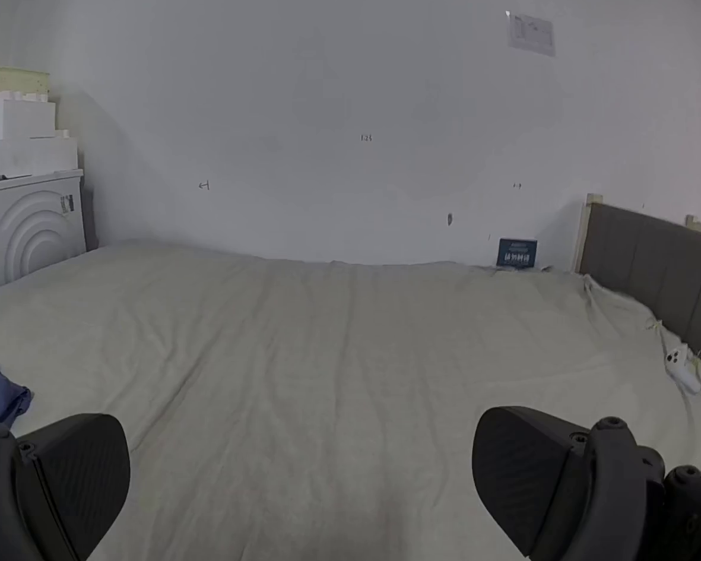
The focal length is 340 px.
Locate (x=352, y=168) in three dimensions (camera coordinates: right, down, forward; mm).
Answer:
(12, -414, 1213)

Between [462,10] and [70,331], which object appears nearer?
[70,331]

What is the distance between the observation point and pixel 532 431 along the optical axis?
7.3 centimetres

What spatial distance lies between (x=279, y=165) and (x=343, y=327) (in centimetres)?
75.9

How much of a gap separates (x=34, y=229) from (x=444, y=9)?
5.934 feet

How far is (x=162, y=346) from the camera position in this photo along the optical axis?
0.588m

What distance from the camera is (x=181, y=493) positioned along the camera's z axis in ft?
1.037

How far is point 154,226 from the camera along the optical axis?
1303mm

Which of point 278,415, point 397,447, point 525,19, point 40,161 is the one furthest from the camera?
point 525,19

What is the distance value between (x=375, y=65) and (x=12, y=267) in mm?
1550

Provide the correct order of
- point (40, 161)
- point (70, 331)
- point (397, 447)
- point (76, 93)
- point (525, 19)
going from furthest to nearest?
point (76, 93)
point (525, 19)
point (40, 161)
point (70, 331)
point (397, 447)

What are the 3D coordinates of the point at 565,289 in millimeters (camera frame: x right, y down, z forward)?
(722, 45, 995)

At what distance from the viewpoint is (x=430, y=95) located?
1115mm

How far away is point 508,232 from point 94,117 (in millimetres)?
1917

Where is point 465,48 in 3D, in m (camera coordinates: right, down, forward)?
(0.467, -0.860, 1.044)

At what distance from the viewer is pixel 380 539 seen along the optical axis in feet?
0.991

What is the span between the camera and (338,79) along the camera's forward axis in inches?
43.48

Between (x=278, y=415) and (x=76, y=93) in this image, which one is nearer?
(x=278, y=415)

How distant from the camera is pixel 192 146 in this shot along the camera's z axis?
119.2 centimetres

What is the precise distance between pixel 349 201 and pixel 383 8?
782 mm

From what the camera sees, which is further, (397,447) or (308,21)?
(308,21)

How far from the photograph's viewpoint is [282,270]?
3.576ft

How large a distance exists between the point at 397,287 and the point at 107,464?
3.186ft
